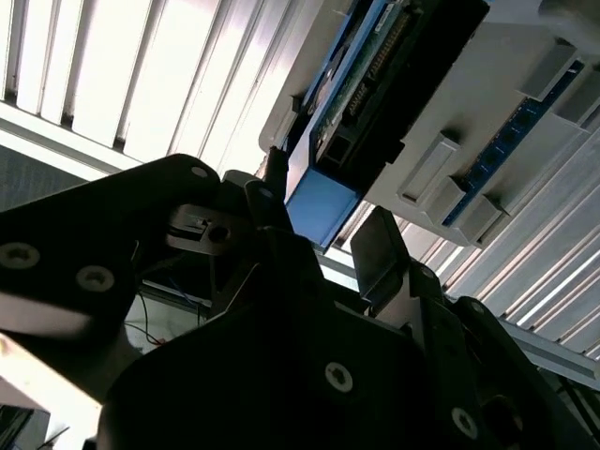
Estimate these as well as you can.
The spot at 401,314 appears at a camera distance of 10.0 centimetres.
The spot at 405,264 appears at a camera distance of 12.0 centimetres.
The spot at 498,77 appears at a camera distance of 25.1 centimetres.
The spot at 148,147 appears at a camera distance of 28.5 centimetres.
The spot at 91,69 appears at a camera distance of 25.5 centimetres.
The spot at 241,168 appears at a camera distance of 29.4 centimetres.
